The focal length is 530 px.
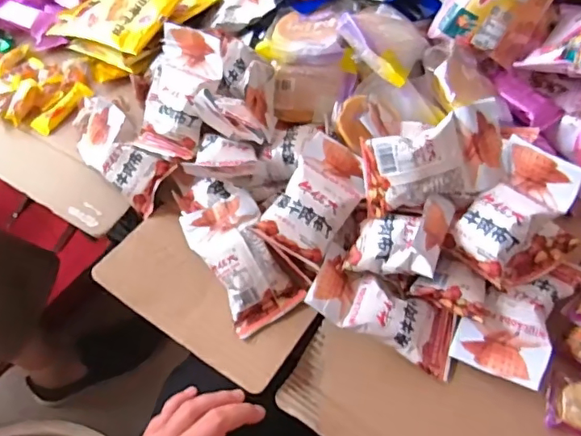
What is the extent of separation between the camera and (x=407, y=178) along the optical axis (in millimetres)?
472

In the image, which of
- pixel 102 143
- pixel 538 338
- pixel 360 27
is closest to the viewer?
pixel 538 338

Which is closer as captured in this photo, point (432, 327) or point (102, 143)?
point (432, 327)

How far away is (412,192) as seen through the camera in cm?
47.7

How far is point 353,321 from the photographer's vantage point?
0.469 meters

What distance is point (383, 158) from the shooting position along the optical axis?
1.565 ft

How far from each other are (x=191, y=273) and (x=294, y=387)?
6.16 inches

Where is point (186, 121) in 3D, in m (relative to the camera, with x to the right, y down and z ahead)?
(-0.111, -0.103, 0.563)

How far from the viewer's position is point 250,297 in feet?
1.645

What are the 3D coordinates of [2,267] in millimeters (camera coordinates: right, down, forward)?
(-369, 63, 672)

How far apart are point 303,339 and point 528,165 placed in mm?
260

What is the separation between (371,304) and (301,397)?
4.19 inches

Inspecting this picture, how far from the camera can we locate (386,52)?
0.542m

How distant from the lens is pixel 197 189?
57.0 cm

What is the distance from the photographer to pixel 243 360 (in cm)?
48.8

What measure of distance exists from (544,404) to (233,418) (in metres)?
0.268

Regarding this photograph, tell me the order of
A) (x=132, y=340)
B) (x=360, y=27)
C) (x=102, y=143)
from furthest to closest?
(x=132, y=340)
(x=102, y=143)
(x=360, y=27)

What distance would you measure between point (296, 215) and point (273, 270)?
0.061 m

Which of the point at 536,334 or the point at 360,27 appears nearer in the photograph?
the point at 536,334

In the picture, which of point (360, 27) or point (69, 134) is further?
point (69, 134)

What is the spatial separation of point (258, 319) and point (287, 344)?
0.123 feet

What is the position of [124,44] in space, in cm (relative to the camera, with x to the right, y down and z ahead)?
(-20.1, -21.0, 63.6)

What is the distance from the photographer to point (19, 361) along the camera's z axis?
0.801 metres
